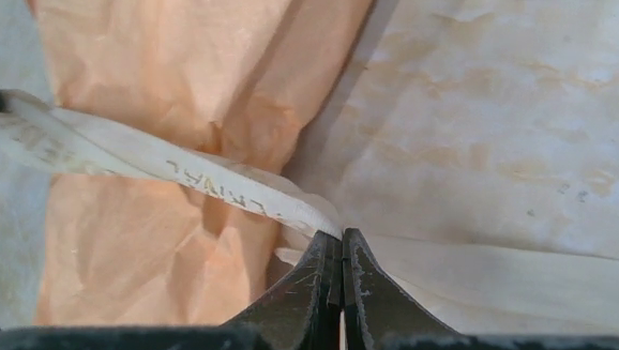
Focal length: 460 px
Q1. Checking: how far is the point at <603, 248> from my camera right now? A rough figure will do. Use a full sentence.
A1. The point at <603, 248> lies at roughly 16 centimetres from the camera.

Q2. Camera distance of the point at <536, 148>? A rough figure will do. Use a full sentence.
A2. The z-distance from the camera to the point at <536, 148> is 17 centimetres.

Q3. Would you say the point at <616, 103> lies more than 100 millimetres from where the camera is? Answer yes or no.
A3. Yes

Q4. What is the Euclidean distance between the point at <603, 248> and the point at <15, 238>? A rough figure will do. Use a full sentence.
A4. Measured point to point, the point at <603, 248> and the point at <15, 238> are 36 centimetres apart.

